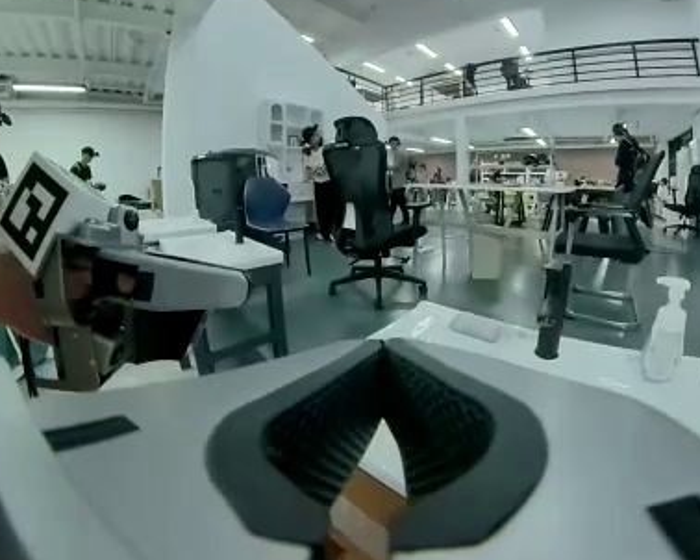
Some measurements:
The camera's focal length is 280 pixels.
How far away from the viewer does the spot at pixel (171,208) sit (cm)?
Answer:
I'd say 232.5 centimetres.
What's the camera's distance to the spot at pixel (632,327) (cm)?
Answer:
It's about 111.6 centimetres away.
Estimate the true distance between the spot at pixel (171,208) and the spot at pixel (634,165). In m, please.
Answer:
Looks like 4.741 metres.
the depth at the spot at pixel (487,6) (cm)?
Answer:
Looks like 398.2 centimetres.
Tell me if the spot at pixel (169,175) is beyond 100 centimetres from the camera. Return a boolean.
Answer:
True
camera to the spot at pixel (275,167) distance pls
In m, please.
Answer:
Close to 2.500 metres.
